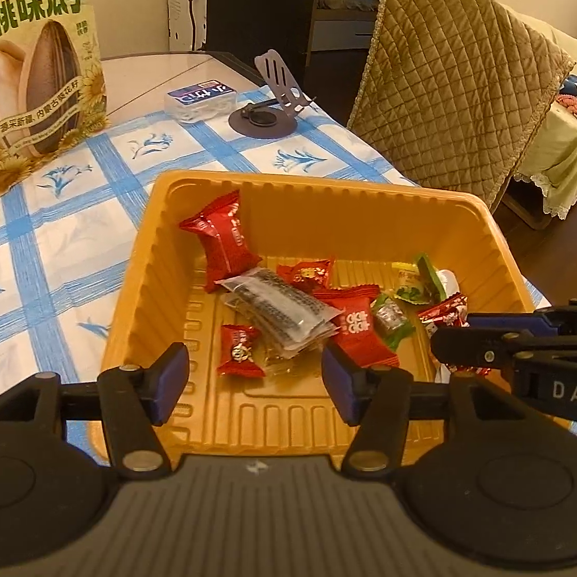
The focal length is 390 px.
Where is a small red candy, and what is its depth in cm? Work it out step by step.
Location: (215, 225)
Edge pixels: (207, 205), (236, 275)
Apparent span = √((236 - 207)² + (275 - 205)²) = 76 px
Actual span ≈ 5.5 cm
Depth = focal length × actual span / apparent span = 390 × 5.5 / 76 = 28.2 cm
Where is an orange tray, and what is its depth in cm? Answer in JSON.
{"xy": [359, 225], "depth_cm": 30.6}
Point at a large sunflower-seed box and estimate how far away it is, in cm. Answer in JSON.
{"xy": [9, 52], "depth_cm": 28.4}
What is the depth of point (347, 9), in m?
2.71
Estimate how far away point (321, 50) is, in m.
2.90
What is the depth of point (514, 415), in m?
0.07
